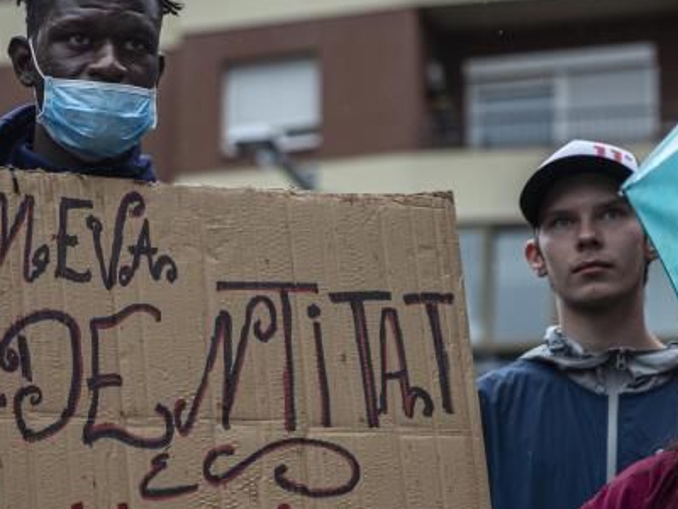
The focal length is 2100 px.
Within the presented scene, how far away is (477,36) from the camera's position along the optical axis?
87.3 ft

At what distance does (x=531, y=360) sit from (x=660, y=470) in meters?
0.87

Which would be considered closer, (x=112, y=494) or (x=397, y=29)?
(x=112, y=494)

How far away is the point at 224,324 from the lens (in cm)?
386

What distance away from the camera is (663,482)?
12.9ft

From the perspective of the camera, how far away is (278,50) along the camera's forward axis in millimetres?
26264

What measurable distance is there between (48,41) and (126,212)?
1.69 feet

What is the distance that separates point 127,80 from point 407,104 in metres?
21.5

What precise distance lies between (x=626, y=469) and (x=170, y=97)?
74.3 ft

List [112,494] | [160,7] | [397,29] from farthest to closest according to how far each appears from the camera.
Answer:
[397,29]
[160,7]
[112,494]

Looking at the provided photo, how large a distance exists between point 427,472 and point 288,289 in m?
0.43

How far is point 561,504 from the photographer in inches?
177

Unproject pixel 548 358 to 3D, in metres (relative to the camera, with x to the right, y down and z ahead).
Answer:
(0.47, 0.23, 4.73)

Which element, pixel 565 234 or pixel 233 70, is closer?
pixel 565 234

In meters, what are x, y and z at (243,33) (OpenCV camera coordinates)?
(-1.20, -2.76, 26.38)

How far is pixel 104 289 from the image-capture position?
3.80 meters

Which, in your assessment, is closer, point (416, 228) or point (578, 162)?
point (416, 228)

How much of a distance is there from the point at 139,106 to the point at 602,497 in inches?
45.6

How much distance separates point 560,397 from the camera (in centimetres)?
464

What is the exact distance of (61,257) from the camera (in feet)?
12.5

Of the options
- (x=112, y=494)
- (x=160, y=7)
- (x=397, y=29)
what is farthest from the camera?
(x=397, y=29)

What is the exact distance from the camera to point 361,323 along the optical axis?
3971 millimetres

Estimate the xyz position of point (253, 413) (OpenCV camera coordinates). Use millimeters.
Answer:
(-155, 288, 3809)
